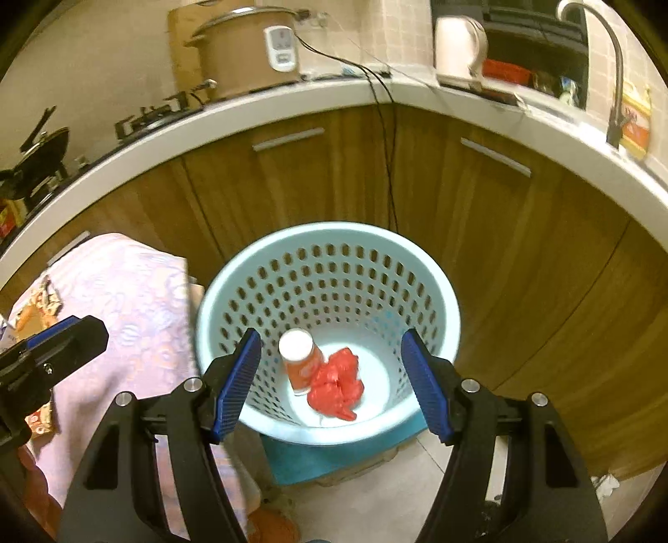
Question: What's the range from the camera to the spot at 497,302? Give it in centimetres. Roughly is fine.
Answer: 46 cm

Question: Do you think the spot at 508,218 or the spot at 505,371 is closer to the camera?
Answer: The spot at 508,218

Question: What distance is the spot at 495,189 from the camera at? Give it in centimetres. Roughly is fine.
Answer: 36 cm

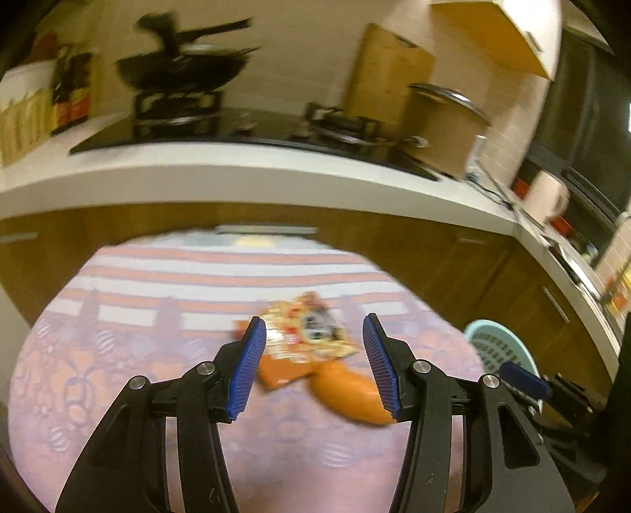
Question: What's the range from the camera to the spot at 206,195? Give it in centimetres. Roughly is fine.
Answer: 27 cm

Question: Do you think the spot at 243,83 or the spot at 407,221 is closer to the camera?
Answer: The spot at 407,221

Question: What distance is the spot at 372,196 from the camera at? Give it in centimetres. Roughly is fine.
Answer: 34 cm

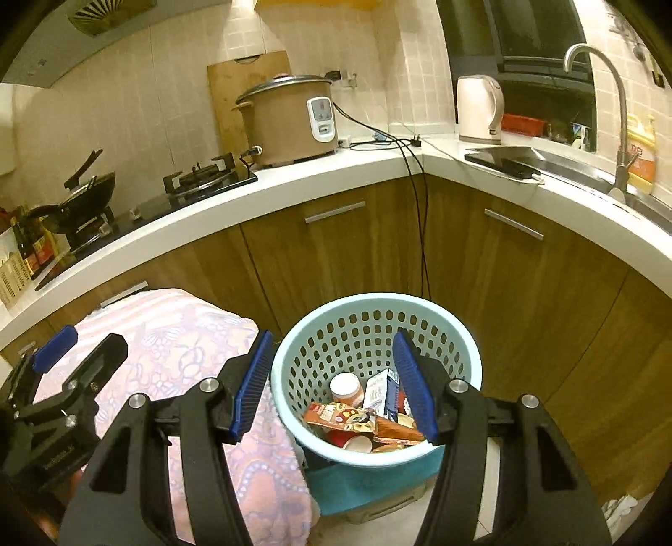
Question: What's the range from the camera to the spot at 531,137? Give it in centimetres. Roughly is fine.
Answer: 64 cm

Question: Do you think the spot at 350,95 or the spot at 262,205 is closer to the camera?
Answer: The spot at 262,205

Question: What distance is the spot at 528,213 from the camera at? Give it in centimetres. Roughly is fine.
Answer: 35 cm

